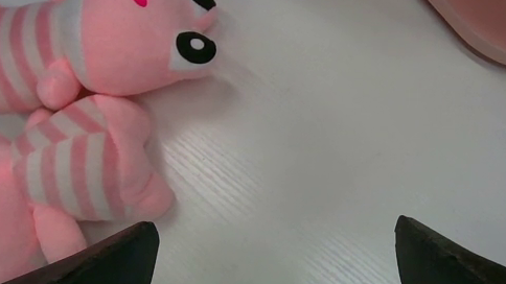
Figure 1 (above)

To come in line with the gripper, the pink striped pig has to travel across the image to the right.
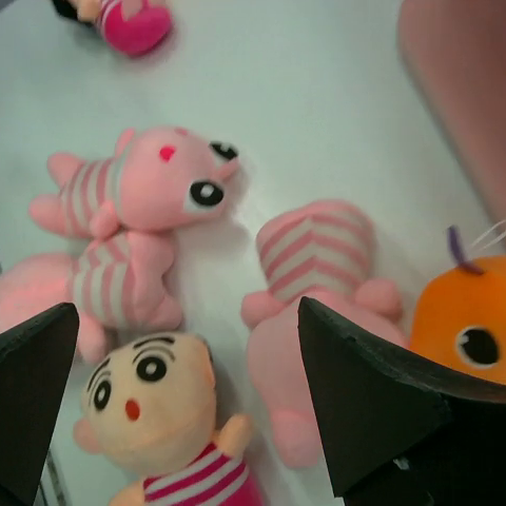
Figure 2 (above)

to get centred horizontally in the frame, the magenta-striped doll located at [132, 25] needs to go right.
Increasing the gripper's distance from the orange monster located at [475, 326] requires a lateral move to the left.
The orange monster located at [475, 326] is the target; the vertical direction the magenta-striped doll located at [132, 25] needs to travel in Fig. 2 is down.
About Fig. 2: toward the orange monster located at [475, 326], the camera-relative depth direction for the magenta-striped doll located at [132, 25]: closer
